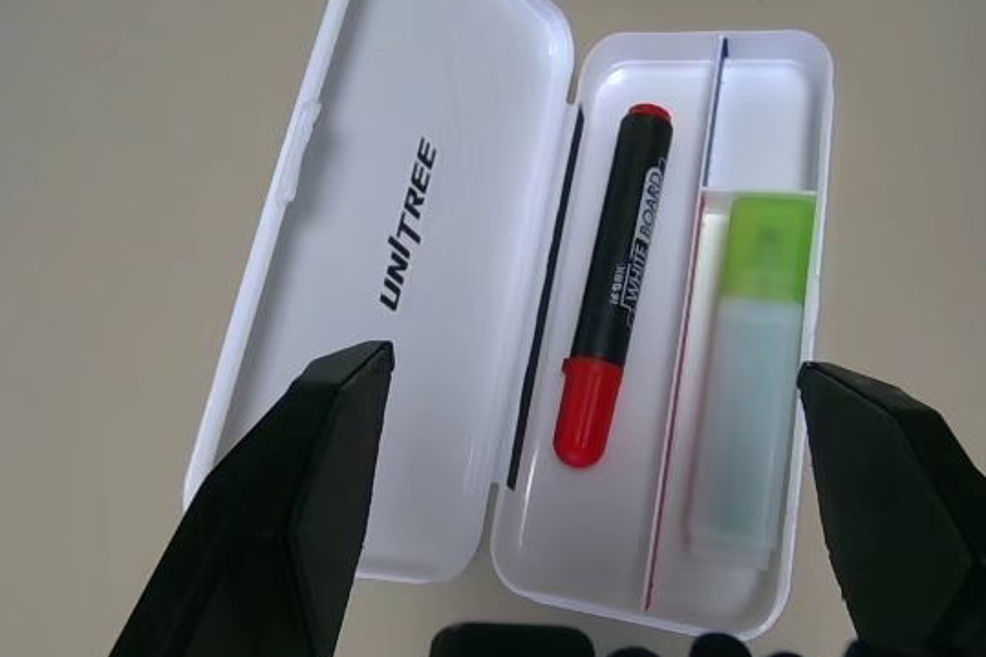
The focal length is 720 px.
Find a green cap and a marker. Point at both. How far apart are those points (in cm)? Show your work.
Green cap: pixel (771, 247), depth ≈ 22.6 cm
Marker: pixel (611, 308), depth ≈ 23.0 cm
Gap across the image ≈ 5.3 cm
Depth gap = 23.0 - 22.6 = 0.4 cm
Straight-line distance = √(gap across the image² + depth gap²) = √(5.3² + 0.4²) = 5.3 cm
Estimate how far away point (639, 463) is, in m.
0.22
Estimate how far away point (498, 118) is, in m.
0.24
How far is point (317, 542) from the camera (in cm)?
8.6
